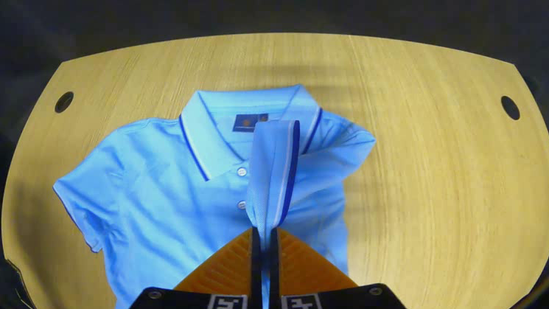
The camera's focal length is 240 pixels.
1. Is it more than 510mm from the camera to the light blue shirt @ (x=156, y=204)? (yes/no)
no
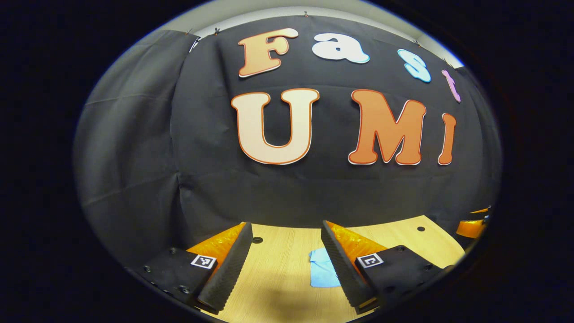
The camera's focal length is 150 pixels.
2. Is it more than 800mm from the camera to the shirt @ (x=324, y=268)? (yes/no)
no
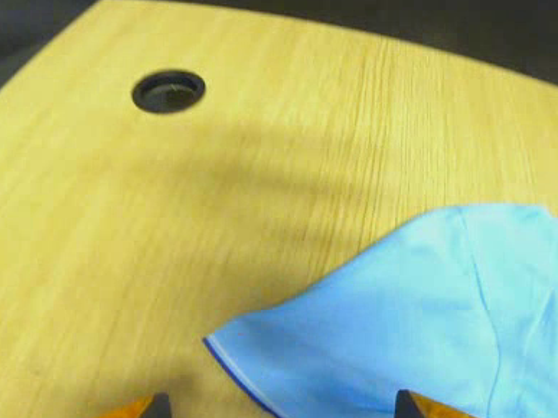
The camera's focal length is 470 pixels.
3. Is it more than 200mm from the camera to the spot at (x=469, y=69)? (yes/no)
yes
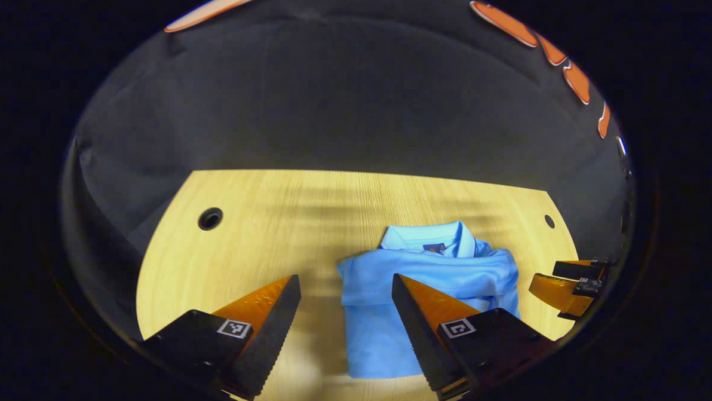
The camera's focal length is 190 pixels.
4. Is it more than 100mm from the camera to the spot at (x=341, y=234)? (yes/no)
yes
